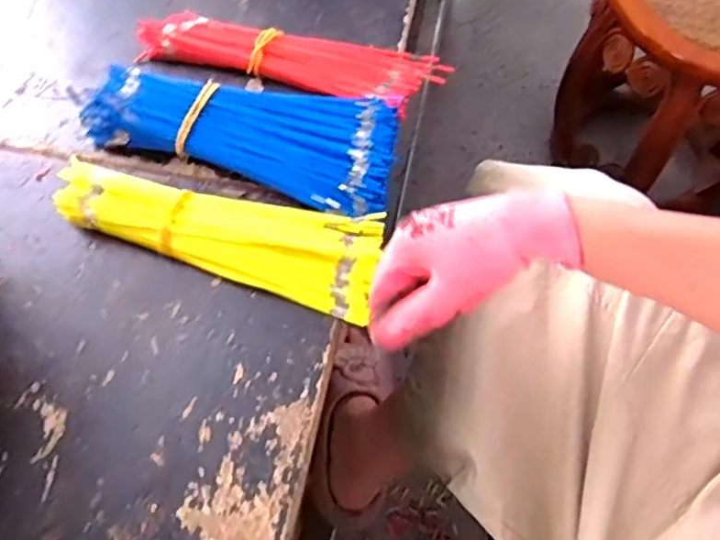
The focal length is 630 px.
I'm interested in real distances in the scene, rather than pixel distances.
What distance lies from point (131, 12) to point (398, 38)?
0.806 feet

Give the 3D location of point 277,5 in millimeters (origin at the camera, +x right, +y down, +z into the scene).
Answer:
(-75, -243, 573)

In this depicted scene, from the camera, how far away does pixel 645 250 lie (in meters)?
0.360

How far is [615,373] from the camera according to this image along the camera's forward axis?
17.77 inches

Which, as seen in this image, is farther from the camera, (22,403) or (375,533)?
(375,533)

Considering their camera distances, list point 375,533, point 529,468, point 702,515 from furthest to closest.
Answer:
1. point 375,533
2. point 529,468
3. point 702,515

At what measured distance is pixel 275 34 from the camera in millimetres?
542

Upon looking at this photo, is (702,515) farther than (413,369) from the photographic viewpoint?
No

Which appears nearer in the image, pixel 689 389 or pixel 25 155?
pixel 689 389

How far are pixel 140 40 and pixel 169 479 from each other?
36.3 centimetres

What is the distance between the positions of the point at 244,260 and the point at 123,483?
157 millimetres

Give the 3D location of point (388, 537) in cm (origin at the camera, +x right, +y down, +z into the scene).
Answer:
(4.1, 36.9, 90.1)

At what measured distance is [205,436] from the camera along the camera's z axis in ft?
1.357

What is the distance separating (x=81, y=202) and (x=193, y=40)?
0.571 feet

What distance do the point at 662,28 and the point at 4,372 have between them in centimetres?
81.2

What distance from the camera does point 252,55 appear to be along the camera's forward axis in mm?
528

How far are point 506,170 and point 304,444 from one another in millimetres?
316

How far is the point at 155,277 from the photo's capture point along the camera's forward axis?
1.518 ft

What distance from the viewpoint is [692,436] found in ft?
1.444

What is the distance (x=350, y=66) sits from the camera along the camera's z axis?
528 millimetres

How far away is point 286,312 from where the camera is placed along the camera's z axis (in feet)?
1.467

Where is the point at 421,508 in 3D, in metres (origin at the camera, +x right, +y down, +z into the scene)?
(0.089, 0.337, 0.917)

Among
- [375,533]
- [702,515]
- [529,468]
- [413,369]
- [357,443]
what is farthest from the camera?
[375,533]
